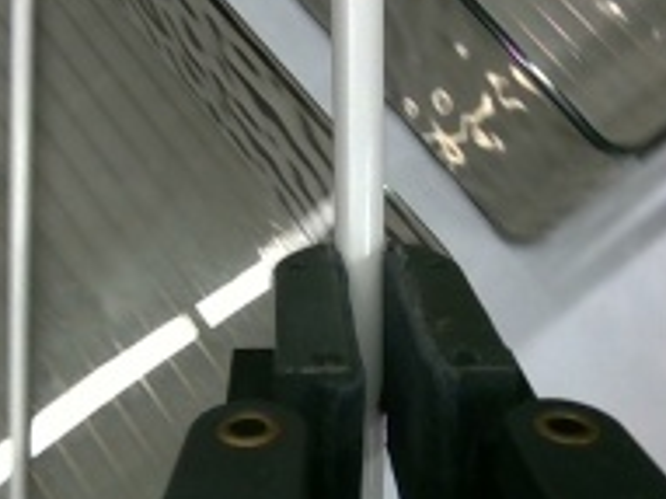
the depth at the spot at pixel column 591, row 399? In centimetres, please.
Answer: approx. 24 cm
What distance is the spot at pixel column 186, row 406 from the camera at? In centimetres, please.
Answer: approx. 23 cm
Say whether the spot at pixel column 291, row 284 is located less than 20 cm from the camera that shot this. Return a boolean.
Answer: true
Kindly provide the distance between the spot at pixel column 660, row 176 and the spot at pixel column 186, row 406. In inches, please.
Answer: approx. 7 in
